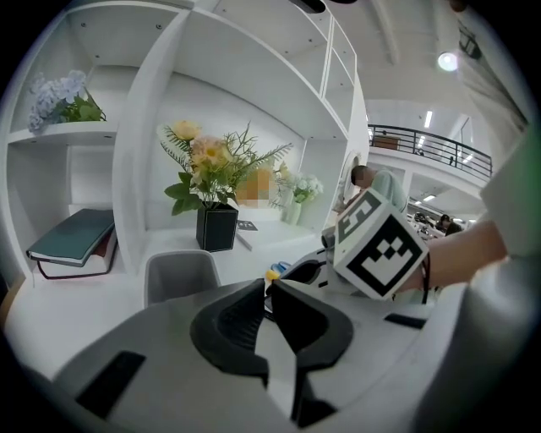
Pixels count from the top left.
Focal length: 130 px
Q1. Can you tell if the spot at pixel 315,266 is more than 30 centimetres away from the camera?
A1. no

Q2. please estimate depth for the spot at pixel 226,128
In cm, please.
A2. Roughly 39.3 centimetres from the viewpoint.

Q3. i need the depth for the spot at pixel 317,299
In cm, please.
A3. The camera is 6.6 centimetres from the spot at pixel 317,299.

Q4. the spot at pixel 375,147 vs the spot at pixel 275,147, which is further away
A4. Looks like the spot at pixel 375,147.

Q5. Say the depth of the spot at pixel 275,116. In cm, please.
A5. The spot at pixel 275,116 sits about 47.8 centimetres away.

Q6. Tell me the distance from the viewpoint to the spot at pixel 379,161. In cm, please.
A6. I'd estimate 292.1 centimetres.

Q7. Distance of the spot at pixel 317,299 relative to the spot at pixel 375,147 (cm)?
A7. Somewhere around 465.2 centimetres.

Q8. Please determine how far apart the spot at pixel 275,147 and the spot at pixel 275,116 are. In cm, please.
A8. About 14.2 centimetres, straight-line.

